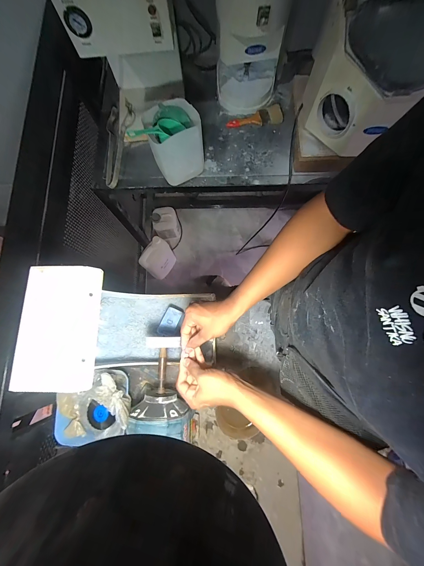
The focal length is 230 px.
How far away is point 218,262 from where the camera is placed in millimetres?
1445

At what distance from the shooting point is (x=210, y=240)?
1.515m

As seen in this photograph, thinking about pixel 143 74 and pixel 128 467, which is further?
pixel 143 74

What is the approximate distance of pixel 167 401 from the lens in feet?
1.605

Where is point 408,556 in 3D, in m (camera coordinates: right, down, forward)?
(0.216, 0.301, 0.251)

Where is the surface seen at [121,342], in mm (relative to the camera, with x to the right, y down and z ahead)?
(-252, 165, 639)

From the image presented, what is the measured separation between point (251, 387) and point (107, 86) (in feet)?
3.499

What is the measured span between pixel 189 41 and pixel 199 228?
866 millimetres

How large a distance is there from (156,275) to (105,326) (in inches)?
28.06

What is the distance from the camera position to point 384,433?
234mm

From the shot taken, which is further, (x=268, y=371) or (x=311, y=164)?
(x=311, y=164)

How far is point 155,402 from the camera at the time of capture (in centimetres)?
48.5

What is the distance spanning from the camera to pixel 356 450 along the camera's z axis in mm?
326

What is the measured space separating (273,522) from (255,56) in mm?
1245

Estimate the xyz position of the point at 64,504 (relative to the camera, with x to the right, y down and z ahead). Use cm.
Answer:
(-5.9, 8.8, 9.1)

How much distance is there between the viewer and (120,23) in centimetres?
52.1

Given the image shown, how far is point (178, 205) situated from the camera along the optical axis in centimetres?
133.1

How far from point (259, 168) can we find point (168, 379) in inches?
28.95

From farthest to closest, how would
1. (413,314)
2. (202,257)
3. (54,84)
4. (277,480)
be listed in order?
1. (202,257)
2. (54,84)
3. (277,480)
4. (413,314)

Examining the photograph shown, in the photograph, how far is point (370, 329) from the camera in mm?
262

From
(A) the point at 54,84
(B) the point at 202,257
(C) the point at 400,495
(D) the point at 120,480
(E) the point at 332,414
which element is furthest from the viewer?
(B) the point at 202,257

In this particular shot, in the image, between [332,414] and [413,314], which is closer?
[413,314]

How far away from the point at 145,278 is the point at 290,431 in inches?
43.64
